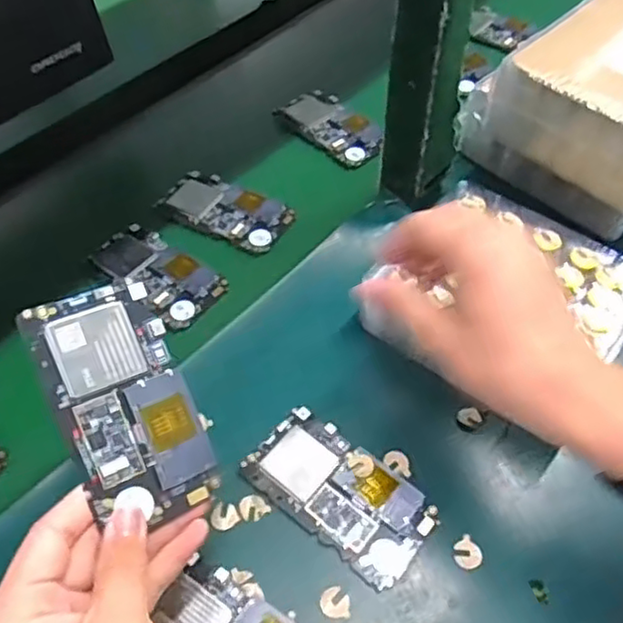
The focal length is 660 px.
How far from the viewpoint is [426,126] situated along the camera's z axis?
0.522 m

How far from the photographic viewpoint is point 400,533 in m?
0.430

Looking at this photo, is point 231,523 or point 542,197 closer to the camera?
point 231,523

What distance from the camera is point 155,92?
2.545ft

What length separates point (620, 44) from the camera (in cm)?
48.9

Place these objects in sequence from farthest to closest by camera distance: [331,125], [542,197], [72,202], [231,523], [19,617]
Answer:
1. [72,202]
2. [331,125]
3. [542,197]
4. [231,523]
5. [19,617]

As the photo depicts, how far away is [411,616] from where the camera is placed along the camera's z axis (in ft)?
1.327

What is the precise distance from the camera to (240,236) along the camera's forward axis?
1.976 feet

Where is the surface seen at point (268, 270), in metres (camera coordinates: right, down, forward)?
(-0.037, -0.036, 0.570)

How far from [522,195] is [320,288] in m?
0.233

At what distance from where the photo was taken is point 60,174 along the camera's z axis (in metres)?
0.756

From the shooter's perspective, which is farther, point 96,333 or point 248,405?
point 248,405

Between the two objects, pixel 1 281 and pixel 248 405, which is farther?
pixel 1 281

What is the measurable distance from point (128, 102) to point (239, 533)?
539 mm

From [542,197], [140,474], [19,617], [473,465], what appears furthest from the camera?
[542,197]

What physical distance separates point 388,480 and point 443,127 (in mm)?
284

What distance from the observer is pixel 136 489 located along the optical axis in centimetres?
34.0

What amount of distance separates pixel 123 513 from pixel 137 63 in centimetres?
89.0

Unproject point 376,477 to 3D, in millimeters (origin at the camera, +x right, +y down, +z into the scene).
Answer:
(44, 112, 449)

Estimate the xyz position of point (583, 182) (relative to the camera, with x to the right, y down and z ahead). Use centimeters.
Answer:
(21.0, -10.0, 51.1)

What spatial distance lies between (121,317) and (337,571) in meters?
0.210

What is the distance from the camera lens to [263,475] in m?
0.451

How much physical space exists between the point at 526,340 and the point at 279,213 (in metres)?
0.330
